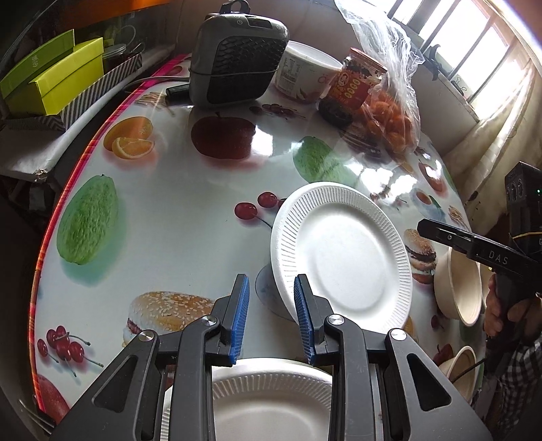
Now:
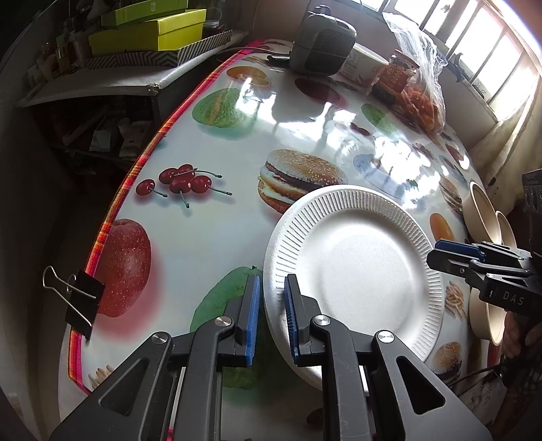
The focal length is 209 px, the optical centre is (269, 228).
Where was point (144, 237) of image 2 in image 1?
[60, 396]
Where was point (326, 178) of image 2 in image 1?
hidden
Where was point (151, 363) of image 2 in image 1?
on the gripper
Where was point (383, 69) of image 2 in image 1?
[334, 78]
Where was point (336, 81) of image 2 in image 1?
[264, 105]
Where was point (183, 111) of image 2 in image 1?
[51, 231]
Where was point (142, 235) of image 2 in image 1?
[58, 394]
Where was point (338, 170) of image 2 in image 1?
hidden
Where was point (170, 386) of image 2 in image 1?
on the gripper
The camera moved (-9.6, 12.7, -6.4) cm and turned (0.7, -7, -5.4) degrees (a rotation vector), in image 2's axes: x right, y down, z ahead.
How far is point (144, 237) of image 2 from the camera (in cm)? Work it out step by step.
In image 1: (60, 396)
Lens distortion: too large to triangulate
Depth ≈ 14.3 cm
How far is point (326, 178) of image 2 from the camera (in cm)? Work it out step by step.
In image 1: hidden, so can't triangulate
Depth ≈ 20.4 cm
